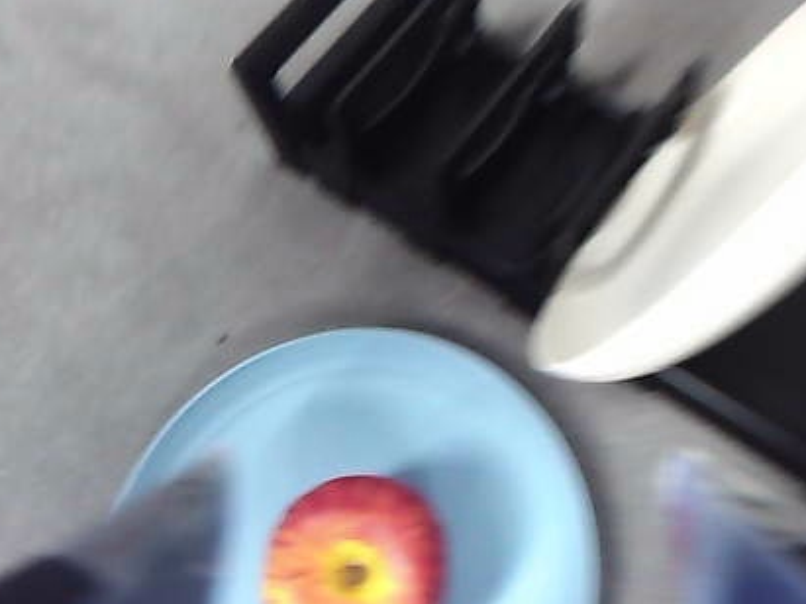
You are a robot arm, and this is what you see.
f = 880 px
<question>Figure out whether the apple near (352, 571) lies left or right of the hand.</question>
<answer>Left</answer>
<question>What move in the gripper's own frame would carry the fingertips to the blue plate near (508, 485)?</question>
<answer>Right 2.4 cm, down 13.6 cm and forward 20.8 cm</answer>
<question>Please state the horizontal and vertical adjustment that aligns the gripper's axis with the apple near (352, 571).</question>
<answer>Left 3.6 cm and down 12.8 cm</answer>
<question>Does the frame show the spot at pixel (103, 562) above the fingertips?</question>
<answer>No</answer>
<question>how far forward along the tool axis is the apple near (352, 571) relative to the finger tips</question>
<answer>14.0 cm</answer>
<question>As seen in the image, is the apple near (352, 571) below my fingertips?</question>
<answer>Yes</answer>
